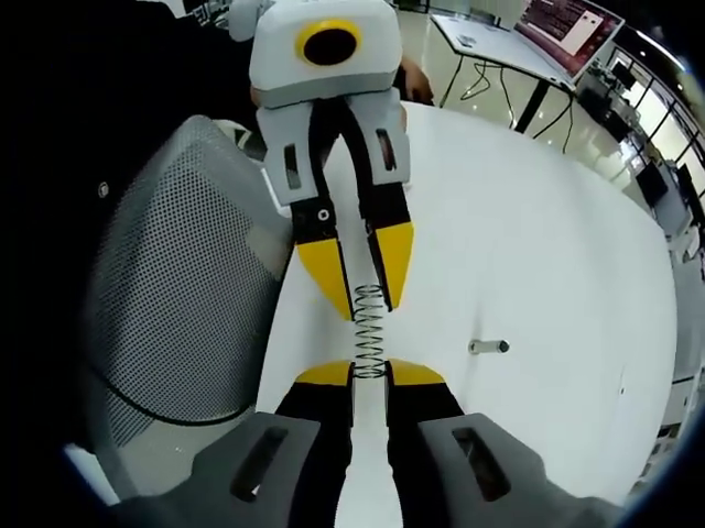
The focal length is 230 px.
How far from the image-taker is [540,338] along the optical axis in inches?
8.27

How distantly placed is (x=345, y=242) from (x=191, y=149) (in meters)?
0.185

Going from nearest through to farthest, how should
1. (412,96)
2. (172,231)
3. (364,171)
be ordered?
(364,171) < (172,231) < (412,96)

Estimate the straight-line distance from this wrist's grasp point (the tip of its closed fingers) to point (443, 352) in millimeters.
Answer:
120

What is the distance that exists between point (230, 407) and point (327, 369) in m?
0.200

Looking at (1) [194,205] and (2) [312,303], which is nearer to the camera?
(1) [194,205]

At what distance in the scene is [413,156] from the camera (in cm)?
30.4

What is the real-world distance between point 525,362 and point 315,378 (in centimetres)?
24.6

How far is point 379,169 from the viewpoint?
0.384 feet

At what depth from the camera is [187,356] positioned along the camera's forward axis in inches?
6.16

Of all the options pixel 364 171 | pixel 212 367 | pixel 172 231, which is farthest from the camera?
pixel 212 367

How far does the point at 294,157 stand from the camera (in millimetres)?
111

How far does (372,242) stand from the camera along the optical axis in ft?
0.399

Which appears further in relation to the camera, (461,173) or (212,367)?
(461,173)

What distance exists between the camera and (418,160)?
11.88 inches

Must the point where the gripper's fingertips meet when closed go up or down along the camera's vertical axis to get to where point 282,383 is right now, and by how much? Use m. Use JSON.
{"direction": "down", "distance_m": 0.060}

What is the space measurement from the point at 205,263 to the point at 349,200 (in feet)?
0.584

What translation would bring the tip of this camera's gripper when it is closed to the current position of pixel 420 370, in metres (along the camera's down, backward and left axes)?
(-0.014, 0.032, -0.022)

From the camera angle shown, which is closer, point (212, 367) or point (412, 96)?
point (212, 367)

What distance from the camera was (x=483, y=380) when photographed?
19.9 centimetres

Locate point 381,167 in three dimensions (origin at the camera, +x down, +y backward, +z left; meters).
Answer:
(-0.050, -0.117, -0.011)

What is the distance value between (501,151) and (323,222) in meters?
0.370

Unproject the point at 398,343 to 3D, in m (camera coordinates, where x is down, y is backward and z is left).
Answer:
(0.080, -0.217, -0.035)

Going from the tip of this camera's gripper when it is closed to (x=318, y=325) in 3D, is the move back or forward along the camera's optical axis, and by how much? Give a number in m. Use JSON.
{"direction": "forward", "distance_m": 0.099}

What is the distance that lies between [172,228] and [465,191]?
1.089ft

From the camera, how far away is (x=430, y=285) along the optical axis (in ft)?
0.779

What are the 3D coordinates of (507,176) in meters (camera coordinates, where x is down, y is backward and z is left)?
(-0.133, -0.295, -0.226)
